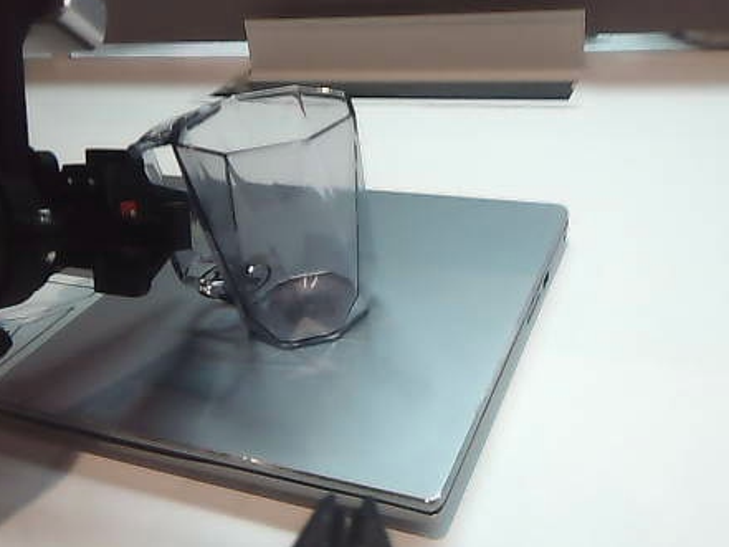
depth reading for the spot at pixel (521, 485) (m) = 0.29
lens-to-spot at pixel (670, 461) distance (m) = 0.29
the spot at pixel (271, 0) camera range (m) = 0.82
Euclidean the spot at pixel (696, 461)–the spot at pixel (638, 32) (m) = 0.52
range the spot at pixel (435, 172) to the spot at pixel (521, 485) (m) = 0.30
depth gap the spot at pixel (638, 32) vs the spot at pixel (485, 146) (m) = 0.12
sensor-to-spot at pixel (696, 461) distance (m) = 0.29
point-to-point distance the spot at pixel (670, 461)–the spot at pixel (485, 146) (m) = 0.33
